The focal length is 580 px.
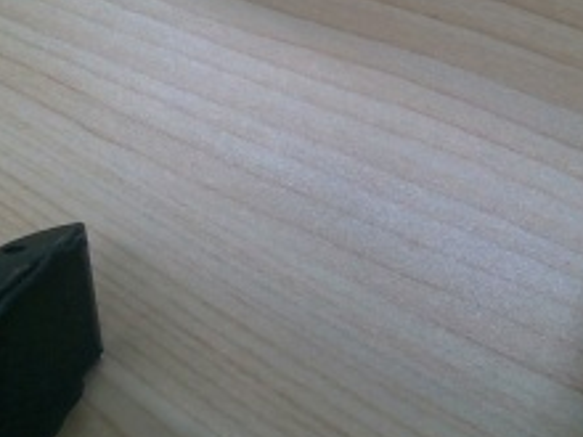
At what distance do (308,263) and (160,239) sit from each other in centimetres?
2.8

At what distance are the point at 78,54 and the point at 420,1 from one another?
78mm

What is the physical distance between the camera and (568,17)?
12.7cm

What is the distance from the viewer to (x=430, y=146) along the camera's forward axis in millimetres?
114

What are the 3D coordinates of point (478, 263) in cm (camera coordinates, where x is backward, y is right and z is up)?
(-10.3, 3.4, -0.8)

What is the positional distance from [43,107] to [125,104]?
0.017 meters

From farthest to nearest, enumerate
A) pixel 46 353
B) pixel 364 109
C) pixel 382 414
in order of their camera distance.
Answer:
pixel 364 109 → pixel 382 414 → pixel 46 353

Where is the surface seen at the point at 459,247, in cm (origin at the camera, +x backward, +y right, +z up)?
(-10.4, 3.1, -0.5)

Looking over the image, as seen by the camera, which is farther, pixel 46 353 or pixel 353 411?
pixel 353 411

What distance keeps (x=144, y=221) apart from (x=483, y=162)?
66 millimetres

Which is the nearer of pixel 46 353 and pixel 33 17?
pixel 46 353

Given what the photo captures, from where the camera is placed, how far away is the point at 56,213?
11.1 centimetres

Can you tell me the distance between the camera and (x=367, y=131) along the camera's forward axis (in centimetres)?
11.6

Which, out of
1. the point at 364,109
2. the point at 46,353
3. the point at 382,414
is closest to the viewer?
the point at 46,353

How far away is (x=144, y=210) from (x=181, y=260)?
1.3 cm

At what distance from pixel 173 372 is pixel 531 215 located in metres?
0.070

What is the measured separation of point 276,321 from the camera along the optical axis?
0.100 metres

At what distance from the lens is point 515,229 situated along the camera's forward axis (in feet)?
0.345

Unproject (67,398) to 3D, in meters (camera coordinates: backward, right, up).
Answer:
(-0.078, -0.029, -0.024)

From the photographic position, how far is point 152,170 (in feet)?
0.374

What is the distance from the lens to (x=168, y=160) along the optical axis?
0.115 meters

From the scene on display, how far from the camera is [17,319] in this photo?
0.218 feet
